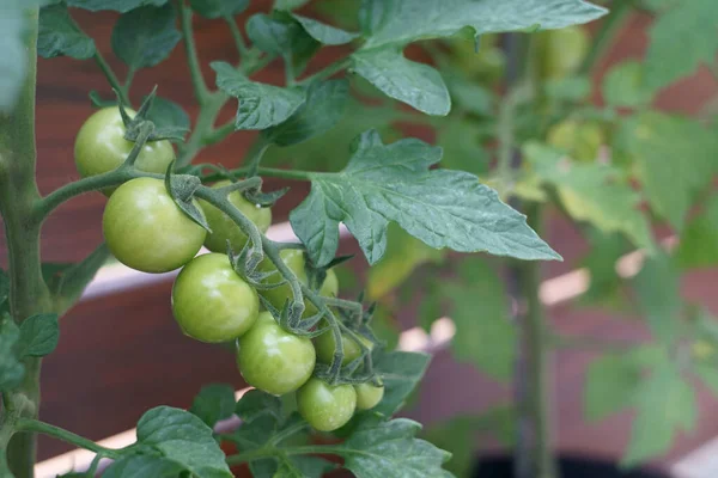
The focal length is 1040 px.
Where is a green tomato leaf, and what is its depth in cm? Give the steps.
Location: (409, 207)
Edges: (309, 195), (558, 255)
Apparent size = √((558 − 309)² + (255 − 195)²) = 256 px
True size ≈ 7.9 cm
Depth = focal length × true size / apparent size = 1040 × 7.9 / 256 = 32.1 cm
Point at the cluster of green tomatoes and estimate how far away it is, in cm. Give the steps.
Location: (217, 280)
Edges: (80, 129), (351, 416)
Apparent size = √((351 − 80)² + (416 − 129)²) = 395 px
True size ≈ 11.7 cm
Depth = focal length × true size / apparent size = 1040 × 11.7 / 395 = 30.8 cm
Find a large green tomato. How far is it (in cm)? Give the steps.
Location: (150, 227)
Edges: (110, 196), (189, 261)
Apparent size = √((189 − 110)² + (261 − 196)²) = 102 px
True size ≈ 2.9 cm
Depth = focal length × true size / apparent size = 1040 × 2.9 / 102 = 29.6 cm
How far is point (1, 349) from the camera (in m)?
0.29
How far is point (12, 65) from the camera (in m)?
0.22
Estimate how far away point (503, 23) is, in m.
0.35
